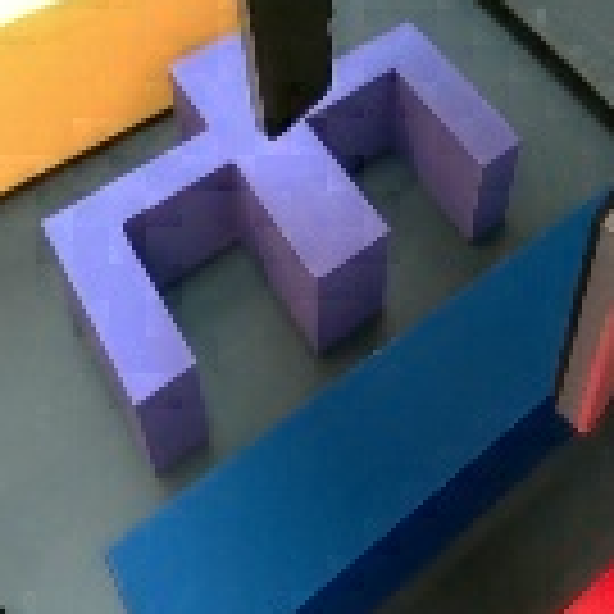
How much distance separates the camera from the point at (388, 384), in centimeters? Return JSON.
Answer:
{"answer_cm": 20.1}
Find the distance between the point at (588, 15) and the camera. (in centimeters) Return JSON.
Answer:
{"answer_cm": 31.4}
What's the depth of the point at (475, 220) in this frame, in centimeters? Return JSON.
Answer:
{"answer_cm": 27.1}
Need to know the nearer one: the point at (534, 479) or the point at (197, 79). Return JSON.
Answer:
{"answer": "point at (534, 479)"}
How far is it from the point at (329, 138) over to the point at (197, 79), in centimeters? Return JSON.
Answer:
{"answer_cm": 5.2}
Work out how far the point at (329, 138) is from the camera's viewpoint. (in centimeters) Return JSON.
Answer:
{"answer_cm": 28.3}
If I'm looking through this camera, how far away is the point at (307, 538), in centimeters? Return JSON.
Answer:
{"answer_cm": 17.9}
